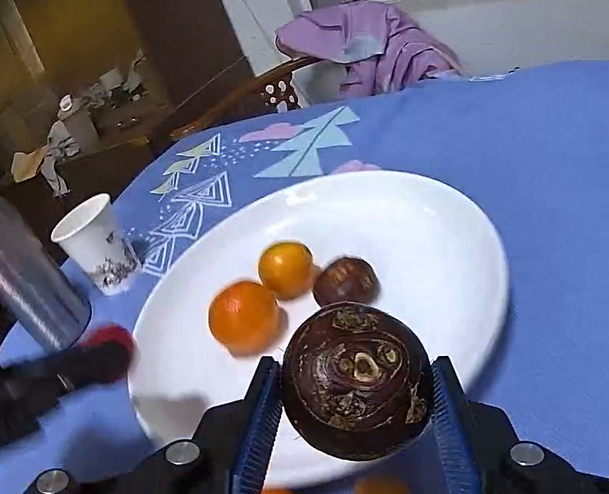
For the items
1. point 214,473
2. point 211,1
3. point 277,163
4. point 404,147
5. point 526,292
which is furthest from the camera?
point 211,1

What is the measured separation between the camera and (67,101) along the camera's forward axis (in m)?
1.173

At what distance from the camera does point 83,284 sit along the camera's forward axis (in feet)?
1.544

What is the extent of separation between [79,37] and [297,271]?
1.646m

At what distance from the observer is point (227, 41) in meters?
1.358

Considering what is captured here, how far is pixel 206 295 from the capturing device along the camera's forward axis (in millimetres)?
351

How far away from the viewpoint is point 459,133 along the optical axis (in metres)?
0.412

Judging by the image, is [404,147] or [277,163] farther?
[277,163]

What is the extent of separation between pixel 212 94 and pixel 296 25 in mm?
351

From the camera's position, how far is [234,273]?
1.186ft

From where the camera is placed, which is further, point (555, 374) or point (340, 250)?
point (340, 250)

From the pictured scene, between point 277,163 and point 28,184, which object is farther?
point 28,184

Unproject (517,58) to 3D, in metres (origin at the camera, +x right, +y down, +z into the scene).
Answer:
(0.593, -0.548, 1.101)

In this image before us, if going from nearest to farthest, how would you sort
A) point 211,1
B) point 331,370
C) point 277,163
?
point 331,370 → point 277,163 → point 211,1

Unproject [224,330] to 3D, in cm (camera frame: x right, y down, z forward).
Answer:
(-5.1, 5.2, 27.6)

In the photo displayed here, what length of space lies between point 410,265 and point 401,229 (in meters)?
0.035

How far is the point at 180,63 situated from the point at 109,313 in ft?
3.228

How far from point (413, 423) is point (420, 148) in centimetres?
34.6

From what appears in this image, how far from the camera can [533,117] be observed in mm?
393

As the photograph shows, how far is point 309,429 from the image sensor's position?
0.369ft

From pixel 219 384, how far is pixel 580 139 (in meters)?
0.360

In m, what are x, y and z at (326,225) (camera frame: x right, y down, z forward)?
(0.017, -0.018, 0.361)

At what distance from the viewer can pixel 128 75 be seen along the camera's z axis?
149.9 centimetres
